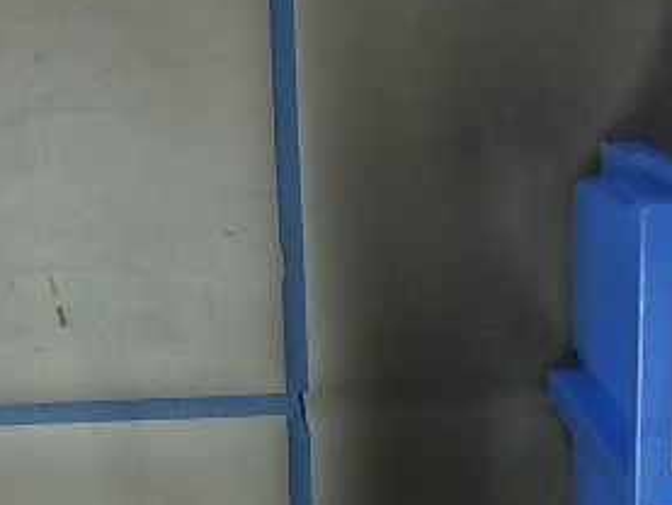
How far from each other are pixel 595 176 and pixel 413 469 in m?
0.15

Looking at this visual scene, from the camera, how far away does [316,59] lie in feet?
1.52

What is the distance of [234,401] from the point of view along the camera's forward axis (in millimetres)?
494

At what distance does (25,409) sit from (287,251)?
0.455 feet

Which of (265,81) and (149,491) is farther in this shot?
(149,491)

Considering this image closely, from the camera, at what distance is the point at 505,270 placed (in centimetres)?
48.3

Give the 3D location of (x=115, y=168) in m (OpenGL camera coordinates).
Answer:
(-0.093, 0.036, -0.470)

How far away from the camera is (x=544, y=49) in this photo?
0.46 metres

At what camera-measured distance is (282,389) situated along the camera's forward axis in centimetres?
49.3

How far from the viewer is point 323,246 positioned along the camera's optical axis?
1.573 feet

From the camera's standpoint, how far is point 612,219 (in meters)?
0.42

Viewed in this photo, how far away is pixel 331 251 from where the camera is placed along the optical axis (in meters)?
0.48

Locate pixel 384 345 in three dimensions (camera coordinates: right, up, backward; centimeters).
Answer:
(2.1, -4.1, -48.9)

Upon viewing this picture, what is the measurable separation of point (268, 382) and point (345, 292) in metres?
0.05

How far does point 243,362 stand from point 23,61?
0.522 feet

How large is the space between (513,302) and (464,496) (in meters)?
0.09

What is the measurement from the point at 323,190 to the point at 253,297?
55 millimetres

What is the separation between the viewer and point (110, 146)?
468 millimetres

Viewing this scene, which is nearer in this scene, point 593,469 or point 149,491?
point 593,469

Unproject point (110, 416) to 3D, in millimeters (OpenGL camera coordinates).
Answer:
(-101, -73, -495)
